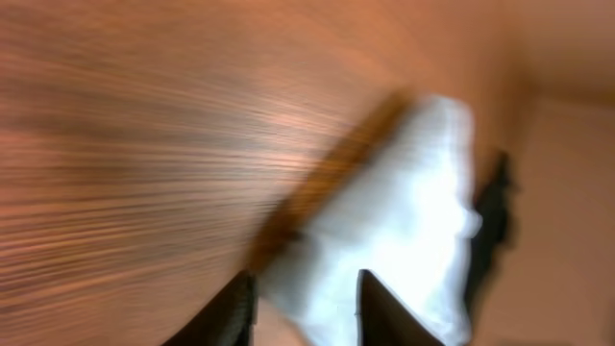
Does the point at 163,163 lie farther from the camera than the point at 324,131? Reply YES or NO. -> NO
From the camera, how far is the point at 328,269? -> 15.5 cm
Please estimate how far the point at 247,236 lies from the point at 153,78. -> 7.8 cm
Depth estimate for the point at 105,61, please. -> 8.7 cm
